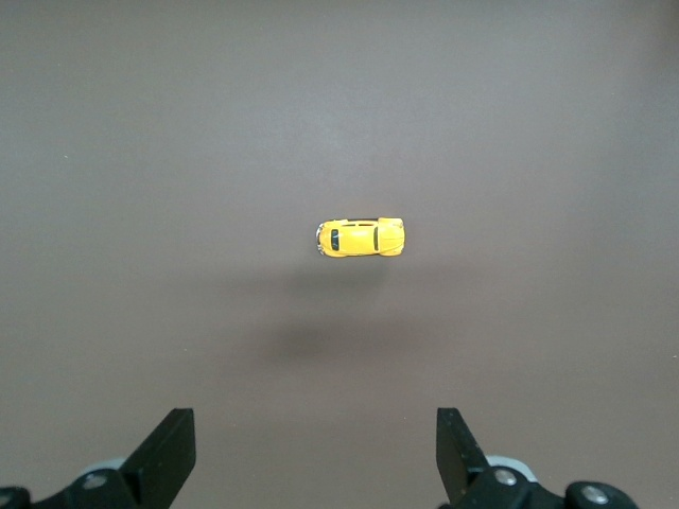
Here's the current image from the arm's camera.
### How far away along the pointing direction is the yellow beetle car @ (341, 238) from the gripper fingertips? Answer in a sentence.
Along the gripper's pointing direction, the yellow beetle car @ (341, 238) lies ahead of the fingertips by 33.6cm.

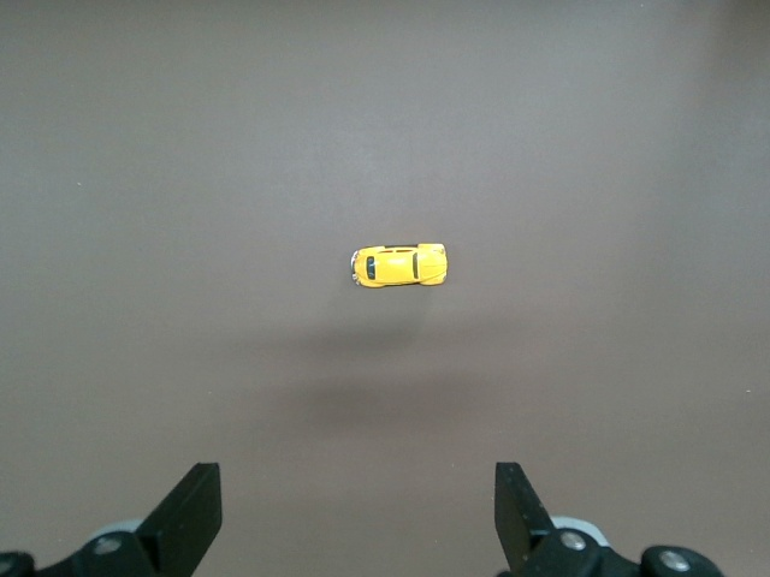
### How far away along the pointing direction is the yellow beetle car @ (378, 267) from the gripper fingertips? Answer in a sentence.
Along the gripper's pointing direction, the yellow beetle car @ (378, 267) lies ahead of the fingertips by 35.9cm.

